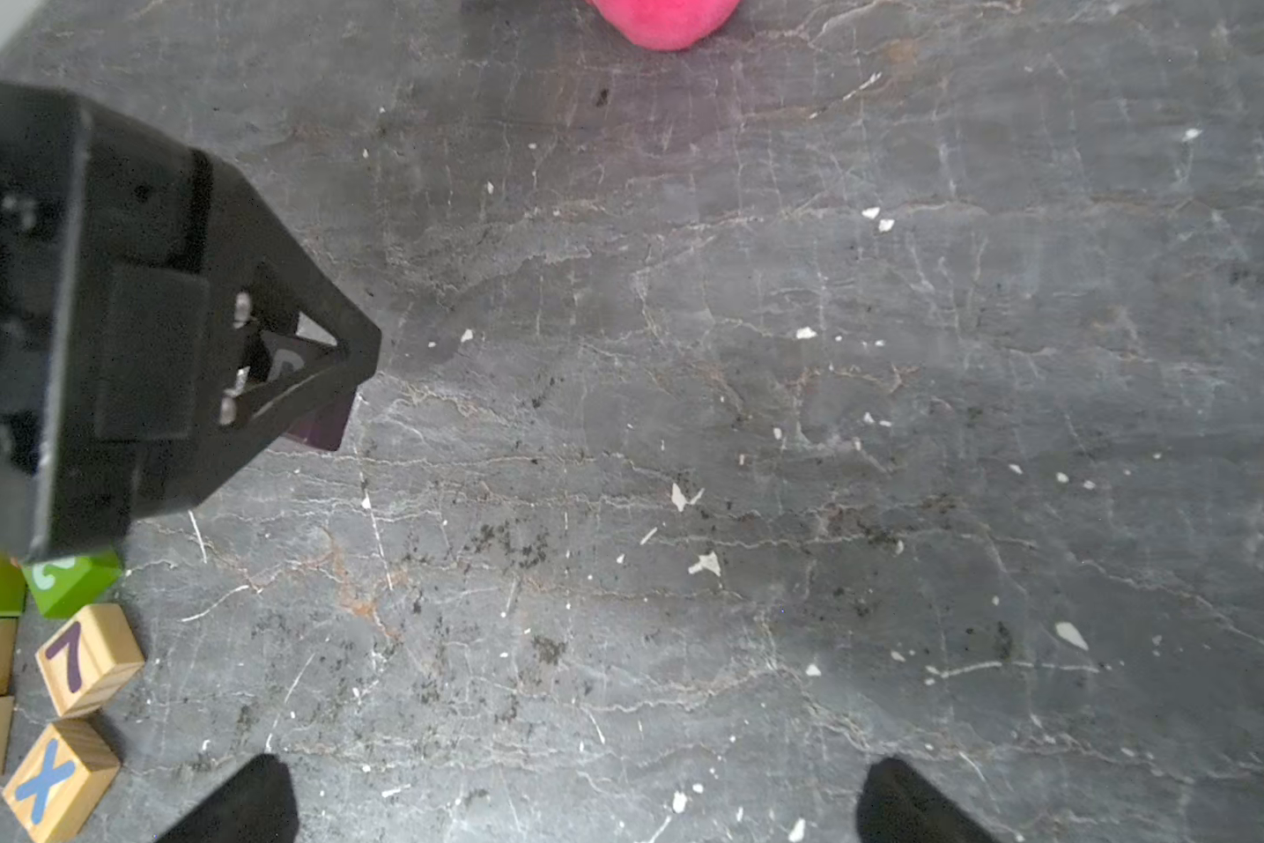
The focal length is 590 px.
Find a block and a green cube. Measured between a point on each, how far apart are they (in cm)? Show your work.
Block: at (67, 772), depth ≈ 22.6 cm
Green cube: at (67, 581), depth ≈ 24.7 cm
Difference in the image plane ≈ 6.6 cm
Depth difference = 24.7 − 22.6 = 2.1 cm
Distance = √(difference in the image plane² + depth difference²) = √(6.6² + 2.1²) = 6.9 cm
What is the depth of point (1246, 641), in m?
0.174
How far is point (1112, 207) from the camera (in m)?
0.213
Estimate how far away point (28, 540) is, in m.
0.091
